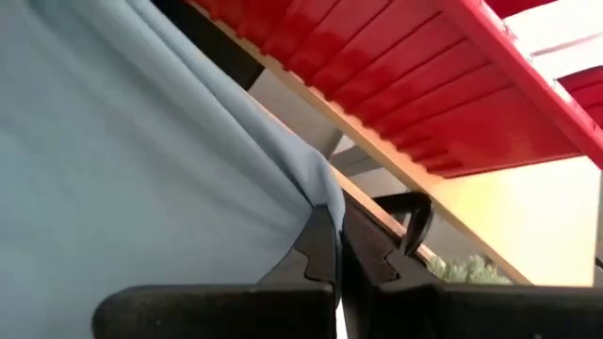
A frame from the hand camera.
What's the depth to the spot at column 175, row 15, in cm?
Close to 35 centimetres.
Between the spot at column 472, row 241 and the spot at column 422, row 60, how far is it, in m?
About 0.33 metres.
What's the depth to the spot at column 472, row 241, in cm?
48 centimetres from the camera.
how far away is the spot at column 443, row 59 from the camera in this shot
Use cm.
Estimated at 27 centimetres.
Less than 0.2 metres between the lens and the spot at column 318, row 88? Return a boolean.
false
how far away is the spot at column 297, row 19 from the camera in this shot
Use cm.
It's about 31 centimetres away.
